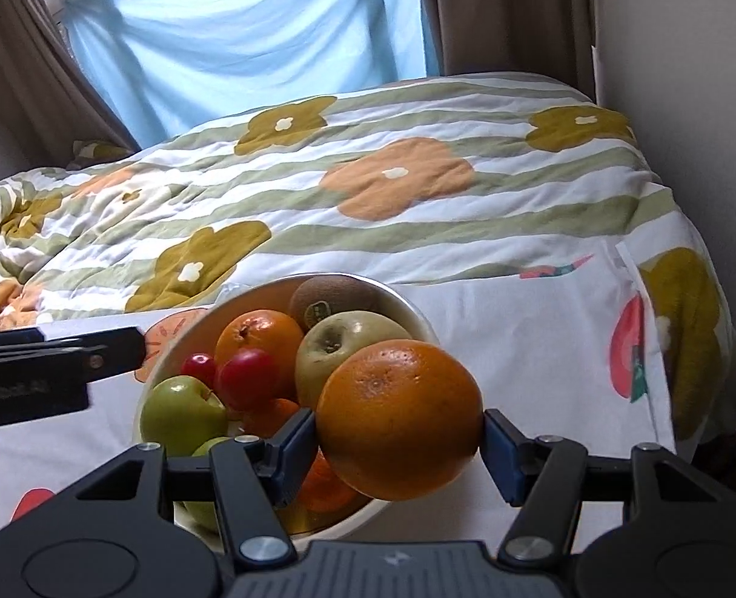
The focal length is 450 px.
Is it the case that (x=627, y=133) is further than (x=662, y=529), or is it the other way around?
(x=627, y=133)

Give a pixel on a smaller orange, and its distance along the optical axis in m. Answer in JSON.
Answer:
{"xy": [259, 335], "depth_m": 0.260}

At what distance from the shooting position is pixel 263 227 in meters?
0.787

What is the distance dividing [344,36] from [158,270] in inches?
40.51

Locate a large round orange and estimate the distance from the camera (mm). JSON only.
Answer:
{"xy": [398, 420], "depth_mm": 114}

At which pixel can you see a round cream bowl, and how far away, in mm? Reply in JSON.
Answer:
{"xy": [420, 317], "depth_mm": 264}

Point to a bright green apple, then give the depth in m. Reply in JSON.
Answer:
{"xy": [180, 414], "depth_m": 0.232}

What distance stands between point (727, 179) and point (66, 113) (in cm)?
211.8

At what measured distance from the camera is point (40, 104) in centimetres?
133.8

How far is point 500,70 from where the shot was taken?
122.9 cm

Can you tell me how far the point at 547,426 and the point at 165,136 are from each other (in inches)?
69.80

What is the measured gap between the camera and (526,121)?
0.891 meters

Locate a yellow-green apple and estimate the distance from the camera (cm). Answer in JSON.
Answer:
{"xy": [341, 338], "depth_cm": 22.9}

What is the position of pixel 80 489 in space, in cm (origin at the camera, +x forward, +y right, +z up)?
(6.7, -5.5, -3.5)

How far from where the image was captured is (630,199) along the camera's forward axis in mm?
594

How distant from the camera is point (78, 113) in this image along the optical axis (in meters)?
1.408

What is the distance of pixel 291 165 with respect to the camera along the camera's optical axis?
0.943 m

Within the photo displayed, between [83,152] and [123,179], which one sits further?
[83,152]

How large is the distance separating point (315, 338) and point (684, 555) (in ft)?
0.678

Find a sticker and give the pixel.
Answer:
(315,313)

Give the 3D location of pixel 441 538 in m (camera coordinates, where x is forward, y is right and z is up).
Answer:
(0.203, 0.036, -0.121)

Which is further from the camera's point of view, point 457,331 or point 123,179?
point 123,179

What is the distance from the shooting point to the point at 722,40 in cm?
50.2
